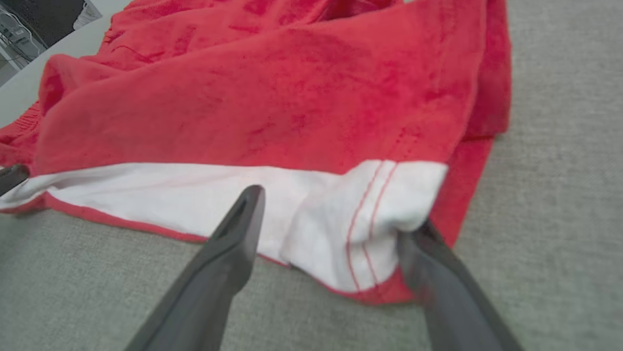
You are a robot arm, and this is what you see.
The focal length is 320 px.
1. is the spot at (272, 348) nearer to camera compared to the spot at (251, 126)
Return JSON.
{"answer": true}
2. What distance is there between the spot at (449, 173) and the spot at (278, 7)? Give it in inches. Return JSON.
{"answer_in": 4.7}
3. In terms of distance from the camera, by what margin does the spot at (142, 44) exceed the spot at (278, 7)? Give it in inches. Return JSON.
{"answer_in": 1.6}
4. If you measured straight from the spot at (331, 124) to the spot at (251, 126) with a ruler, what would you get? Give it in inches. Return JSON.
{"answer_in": 1.5}
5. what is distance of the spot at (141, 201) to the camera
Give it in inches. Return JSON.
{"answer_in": 6.3}
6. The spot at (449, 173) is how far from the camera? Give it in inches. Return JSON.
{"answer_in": 4.4}
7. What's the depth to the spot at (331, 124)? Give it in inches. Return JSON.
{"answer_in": 5.0}
